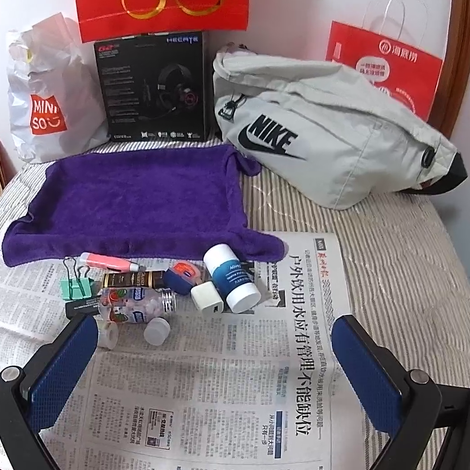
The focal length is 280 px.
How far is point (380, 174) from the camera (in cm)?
32.8
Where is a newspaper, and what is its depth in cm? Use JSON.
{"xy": [209, 415], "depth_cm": 21.8}
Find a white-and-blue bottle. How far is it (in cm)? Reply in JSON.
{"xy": [232, 279], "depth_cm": 28.8}
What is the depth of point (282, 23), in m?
0.414
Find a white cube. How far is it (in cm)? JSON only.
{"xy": [206, 297], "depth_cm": 28.2}
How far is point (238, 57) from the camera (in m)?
0.402
